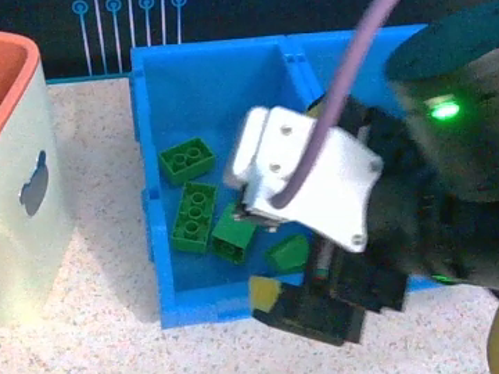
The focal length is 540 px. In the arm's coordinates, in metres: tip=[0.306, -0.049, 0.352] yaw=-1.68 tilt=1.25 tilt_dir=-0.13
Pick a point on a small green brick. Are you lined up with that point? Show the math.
Small green brick: at (232, 236)
Where the gripper would land if lowered vertically: below the image
Gap right in the image ≈ 0.027 m
Gap up in the image ≈ 0.220 m
Image right, in the arm's axes = (cos(yaw), sin(yaw)) = (cos(-1.68), sin(-1.68)) = (-0.109, -0.994)
Image up, in the arm's axes = (-sin(yaw), cos(yaw)) = (0.994, -0.109)
Move = gap right * image right + gap up * image up = 0.027 * (-0.109, -0.994) + 0.220 * (0.994, -0.109) = (0.216, -0.051) m
Target = tip + move = (0.306, -0.049) + (0.216, -0.051) = (0.522, -0.100) m
Distance to move = sqrt(0.216^2 + (-0.051)^2) = 0.222 m
Lined up (within 0.02 m)? 0.222 >= 0.02, so no
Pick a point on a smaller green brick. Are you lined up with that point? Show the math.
Smaller green brick: at (186, 161)
Where the gripper would land if lowered vertically: below the image
Gap right in the image ≈ -0.017 m
Gap up in the image ≈ 0.318 m
Image right, in the arm's axes = (cos(yaw), sin(yaw)) = (cos(-1.68), sin(-1.68)) = (-0.109, -0.994)
Image up, in the arm's axes = (-sin(yaw), cos(yaw)) = (0.994, -0.109)
Move = gap right * image right + gap up * image up = -0.017 * (-0.109, -0.994) + 0.318 * (0.994, -0.109) = (0.318, -0.018) m
Target = tip + move = (0.306, -0.049) + (0.318, -0.018) = (0.624, -0.067) m
Distance to move = sqrt(0.318^2 + (-0.018)^2) = 0.319 m
Lined up (within 0.02 m)? 0.319 >= 0.02, so no
